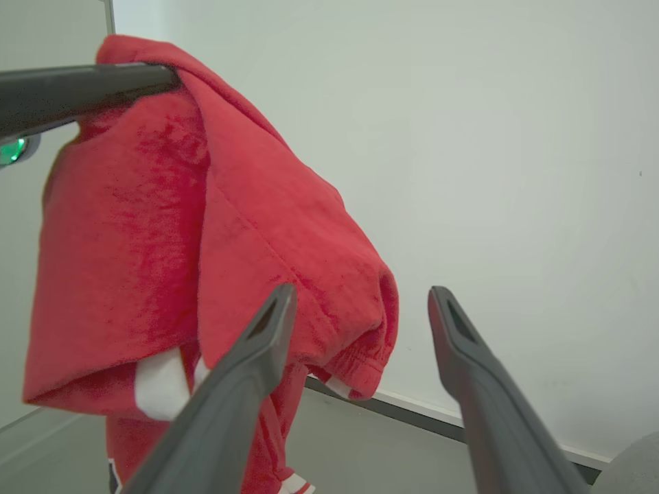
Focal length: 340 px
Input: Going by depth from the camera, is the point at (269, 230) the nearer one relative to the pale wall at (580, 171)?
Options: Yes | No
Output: Yes
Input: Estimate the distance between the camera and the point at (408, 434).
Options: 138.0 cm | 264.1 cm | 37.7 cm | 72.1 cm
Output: 72.1 cm
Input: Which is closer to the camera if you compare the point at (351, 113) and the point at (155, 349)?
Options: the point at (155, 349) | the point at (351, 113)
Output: the point at (155, 349)
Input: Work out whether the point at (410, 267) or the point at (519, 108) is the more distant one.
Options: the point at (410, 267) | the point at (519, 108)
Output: the point at (410, 267)
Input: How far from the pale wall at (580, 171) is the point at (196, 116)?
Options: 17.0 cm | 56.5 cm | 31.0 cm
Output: 56.5 cm
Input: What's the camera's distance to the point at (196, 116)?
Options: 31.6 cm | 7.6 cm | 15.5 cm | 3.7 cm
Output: 15.5 cm
